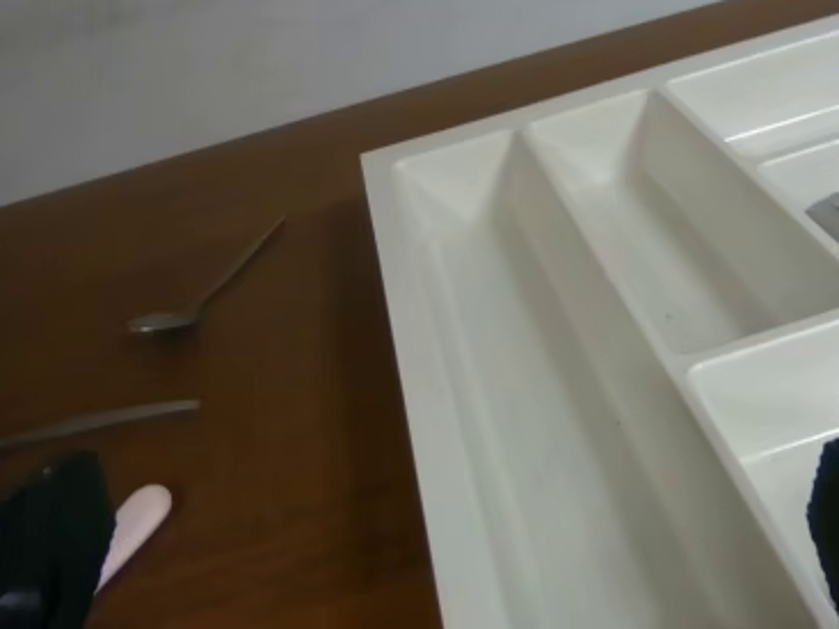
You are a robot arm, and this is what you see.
How much approach distance remains between the fingertips and the metal spoon @ (161, 321)? Roughly is fine. Don't use digits.
Twenty-eight centimetres.

Which side would I find the tray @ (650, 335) on relative to my fingers, left or right?
Right.

Is the metal spoon @ (161, 321) found on the right side of the jaws from the camera's view? True or false?
False.

How much more must the gripper move forward for its fingers to be level with the tray? Roughly is fine. Don't use digits.
Fifteen centimetres.

